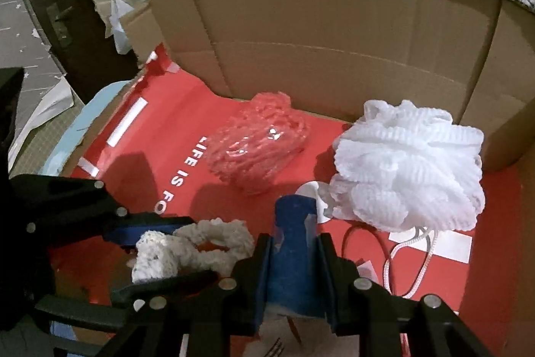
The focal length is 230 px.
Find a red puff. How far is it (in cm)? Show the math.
Pixel: (261, 139)
Edge pixels: (221, 179), (294, 109)
Span in the image = sqrt((294 - 221)^2 + (179 - 109)^2) = 101 px
Physical span: about 6.4 cm
Depth = focal length * physical span / span in the image = 230 * 6.4 / 101 = 14.6 cm
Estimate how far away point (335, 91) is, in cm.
16.8
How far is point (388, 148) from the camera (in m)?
0.104
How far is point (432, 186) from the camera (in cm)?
9.1
